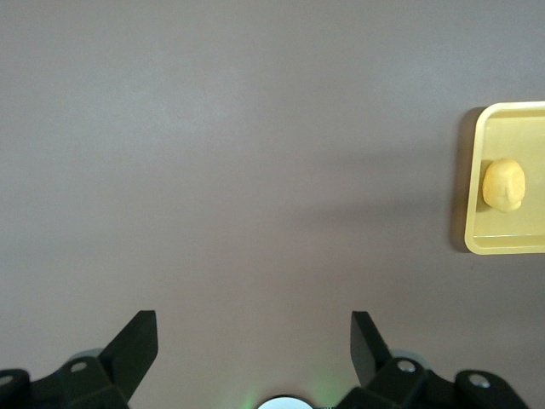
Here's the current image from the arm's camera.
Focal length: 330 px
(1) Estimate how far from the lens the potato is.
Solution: 54.0 cm
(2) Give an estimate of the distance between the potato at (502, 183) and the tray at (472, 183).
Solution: 4.4 cm
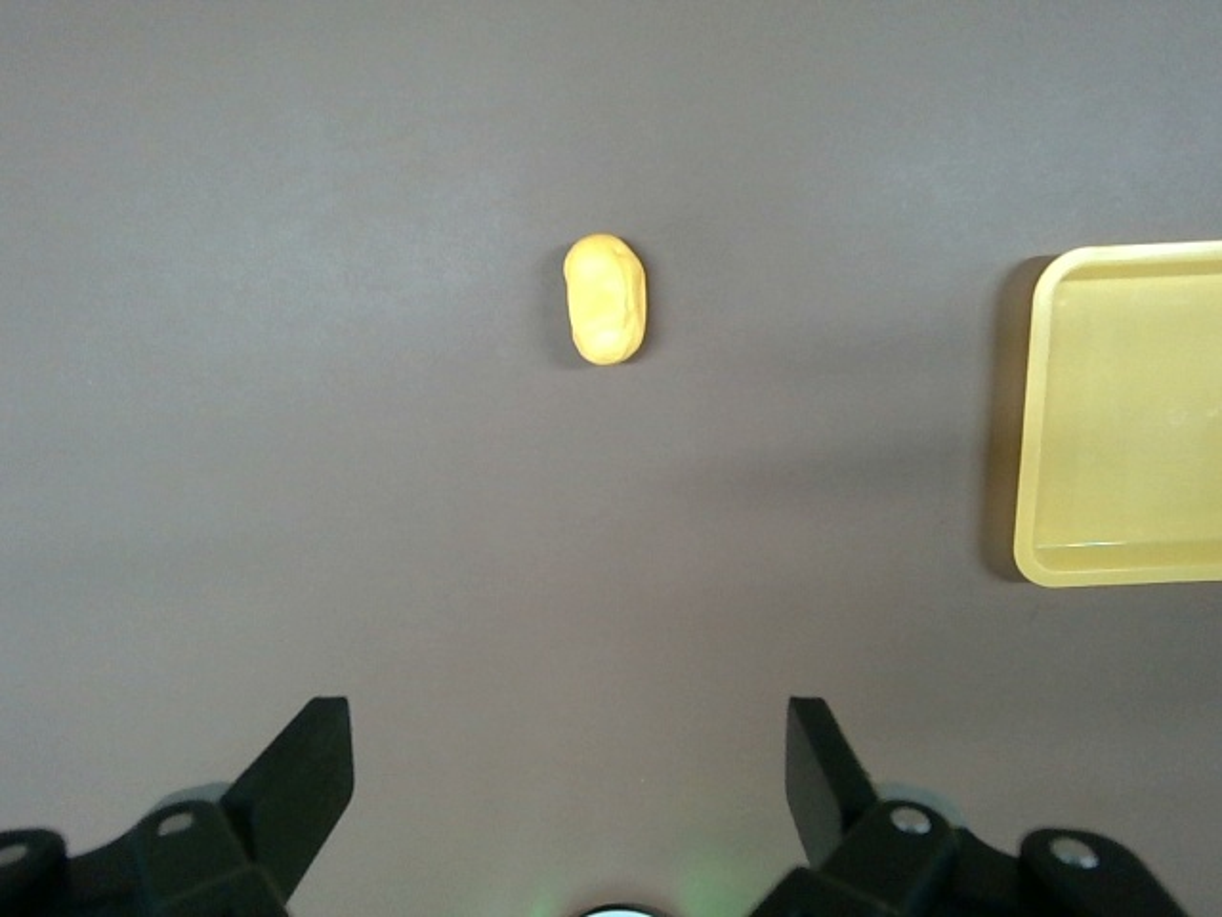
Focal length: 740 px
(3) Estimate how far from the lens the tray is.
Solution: 57.5 cm
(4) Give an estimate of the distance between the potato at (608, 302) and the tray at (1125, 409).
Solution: 41.5 cm
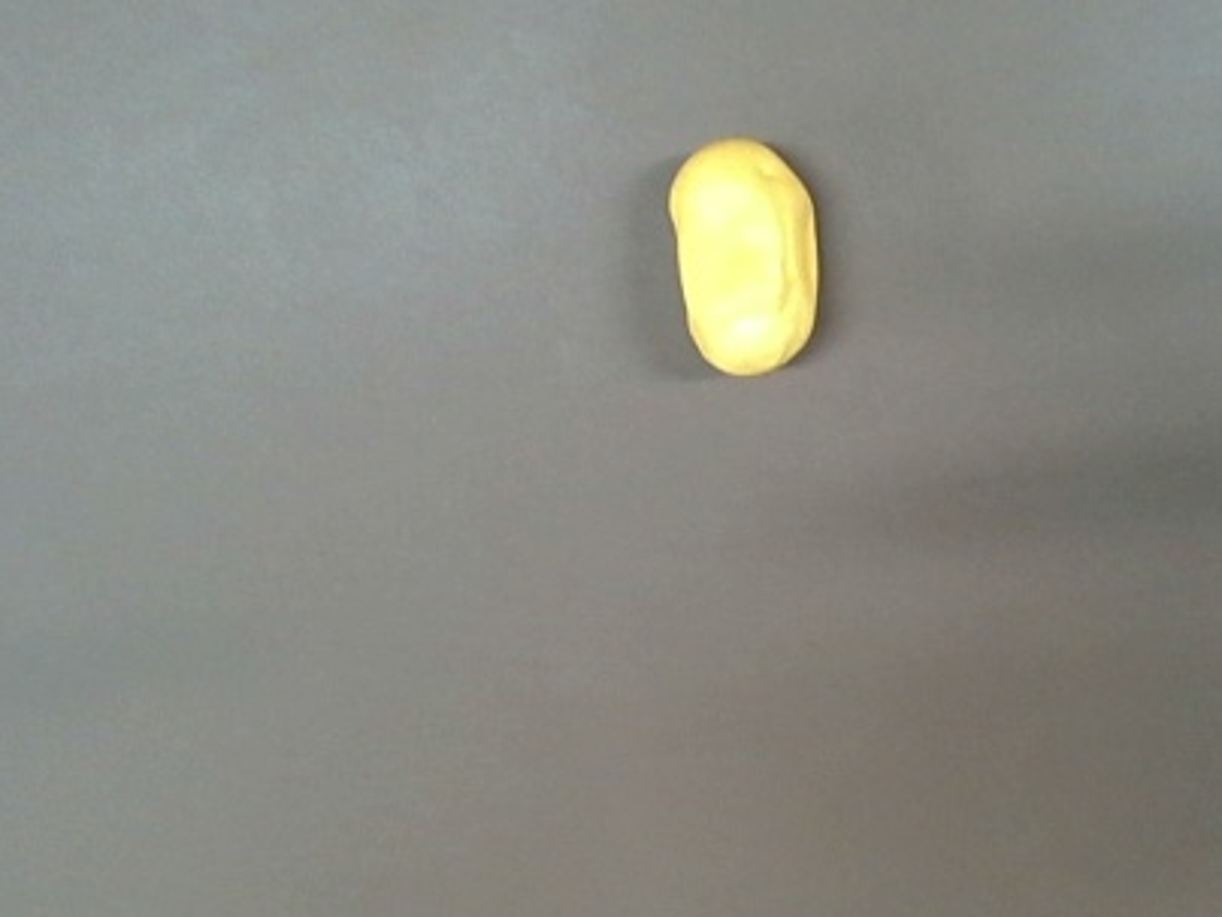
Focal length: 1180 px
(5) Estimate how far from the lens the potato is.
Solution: 45.3 cm
